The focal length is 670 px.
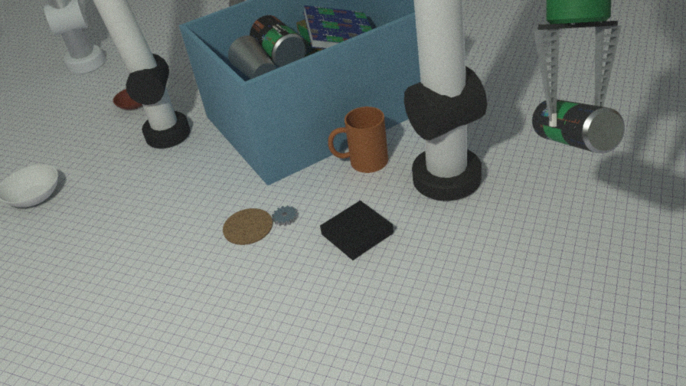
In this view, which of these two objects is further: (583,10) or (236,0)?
(236,0)

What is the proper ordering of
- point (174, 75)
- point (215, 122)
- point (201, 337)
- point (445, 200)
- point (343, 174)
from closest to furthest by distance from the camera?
point (201, 337) < point (445, 200) < point (343, 174) < point (215, 122) < point (174, 75)

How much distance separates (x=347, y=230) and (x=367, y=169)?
17.9 cm

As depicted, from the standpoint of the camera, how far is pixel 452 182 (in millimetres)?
1158

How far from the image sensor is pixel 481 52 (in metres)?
1.538

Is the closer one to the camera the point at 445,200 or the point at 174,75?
the point at 445,200

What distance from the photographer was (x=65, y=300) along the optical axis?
43.59 inches

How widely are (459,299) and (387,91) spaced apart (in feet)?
1.548

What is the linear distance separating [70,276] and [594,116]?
875 mm

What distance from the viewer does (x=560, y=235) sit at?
108.3 cm

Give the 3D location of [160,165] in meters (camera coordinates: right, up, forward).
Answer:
(-0.369, 0.056, 1.360)

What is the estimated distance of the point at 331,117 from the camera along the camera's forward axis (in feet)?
4.146

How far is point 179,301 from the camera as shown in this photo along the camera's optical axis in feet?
3.528

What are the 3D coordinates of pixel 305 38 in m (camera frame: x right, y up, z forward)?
(-0.078, 0.325, 1.418)

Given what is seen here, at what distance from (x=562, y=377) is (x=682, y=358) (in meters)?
0.161

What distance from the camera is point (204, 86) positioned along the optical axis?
4.485 feet

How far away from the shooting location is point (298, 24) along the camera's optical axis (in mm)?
1418
